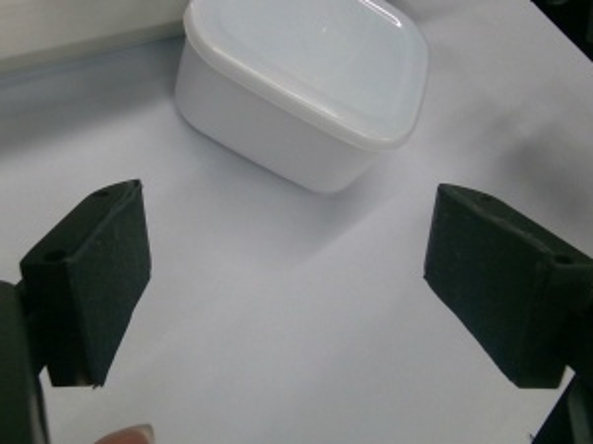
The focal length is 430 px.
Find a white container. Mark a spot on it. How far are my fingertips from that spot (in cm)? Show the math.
Where the fingertips would meet: pixel (279, 202), depth: about 10.8 cm
White container: pixel (302, 81), depth: about 19.6 cm
Forward = object depth - fingertip depth = 19.6 - 10.8 = 8.8 cm
Right of the fingertips: about 1.5 cm
Down from the fingertips: about -5.9 cm
Straight-line distance = sqrt(forward^2 + right^2 + down^2) = sqrt(8.8^2 + 1.5^2 + (-5.9)^2) = 10.7 cm
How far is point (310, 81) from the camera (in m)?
0.198
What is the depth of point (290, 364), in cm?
20.4
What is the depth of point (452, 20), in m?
0.405
